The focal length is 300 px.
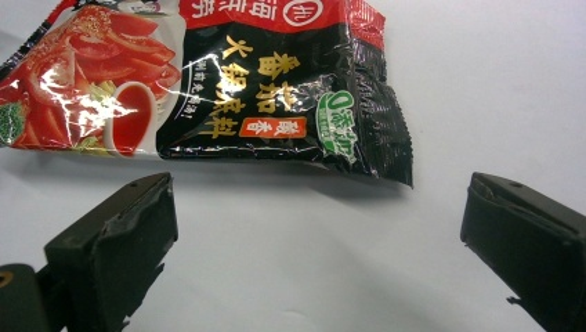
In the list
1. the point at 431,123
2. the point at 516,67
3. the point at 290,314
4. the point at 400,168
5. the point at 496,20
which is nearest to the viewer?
the point at 290,314

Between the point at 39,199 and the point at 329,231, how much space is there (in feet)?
0.51

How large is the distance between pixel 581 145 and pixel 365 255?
0.14 meters

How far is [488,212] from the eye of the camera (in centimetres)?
7.9

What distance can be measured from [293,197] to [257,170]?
25 millimetres

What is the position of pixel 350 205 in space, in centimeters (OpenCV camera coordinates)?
(2.9, 2.0, 14.9)

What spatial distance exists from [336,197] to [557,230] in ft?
0.31

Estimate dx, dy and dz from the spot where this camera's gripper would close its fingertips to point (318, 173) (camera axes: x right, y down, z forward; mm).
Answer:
(5, -2, 47)

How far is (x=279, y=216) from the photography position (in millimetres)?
148

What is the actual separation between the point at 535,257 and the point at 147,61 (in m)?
0.20

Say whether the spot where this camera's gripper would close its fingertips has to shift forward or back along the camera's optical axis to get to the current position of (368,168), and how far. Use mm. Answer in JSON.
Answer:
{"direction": "forward", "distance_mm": 25}

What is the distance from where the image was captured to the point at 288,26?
0.19 meters

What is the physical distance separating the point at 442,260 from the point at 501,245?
6.3 cm

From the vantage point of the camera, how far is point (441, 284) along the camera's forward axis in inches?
5.04

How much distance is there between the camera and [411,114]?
0.586 feet

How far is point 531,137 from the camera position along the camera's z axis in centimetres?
16.5

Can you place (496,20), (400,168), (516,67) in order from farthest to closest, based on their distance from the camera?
(496,20), (516,67), (400,168)

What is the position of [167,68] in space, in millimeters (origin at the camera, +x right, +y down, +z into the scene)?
(-72, -57, 174)

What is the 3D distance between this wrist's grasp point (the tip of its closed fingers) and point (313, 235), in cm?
4.0

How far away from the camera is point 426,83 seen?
0.628ft

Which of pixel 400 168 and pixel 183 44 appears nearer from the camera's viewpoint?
pixel 400 168

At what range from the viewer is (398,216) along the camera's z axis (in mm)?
145

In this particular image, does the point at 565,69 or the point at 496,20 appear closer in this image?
the point at 565,69

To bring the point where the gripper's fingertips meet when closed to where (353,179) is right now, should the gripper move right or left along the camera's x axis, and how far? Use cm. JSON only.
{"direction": "right", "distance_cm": 2.3}

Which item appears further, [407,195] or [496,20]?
[496,20]

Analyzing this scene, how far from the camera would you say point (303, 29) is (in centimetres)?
18.8

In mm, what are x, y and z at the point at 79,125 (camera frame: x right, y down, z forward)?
(-106, -20, 149)
